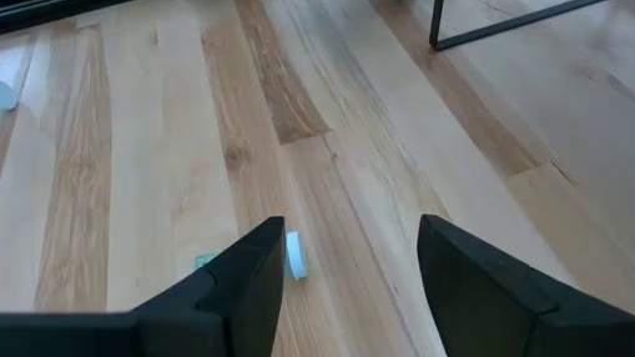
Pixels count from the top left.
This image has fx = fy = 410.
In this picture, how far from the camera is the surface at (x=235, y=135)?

Approx. 0.318 m.

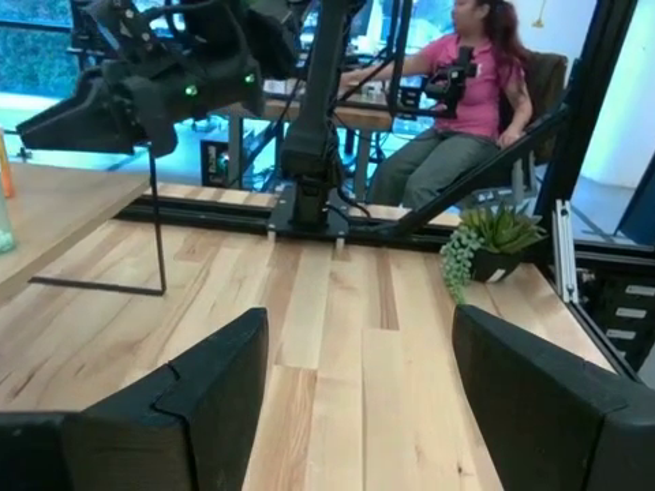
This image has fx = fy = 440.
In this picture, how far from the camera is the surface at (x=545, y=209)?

Approx. 0.671 m.

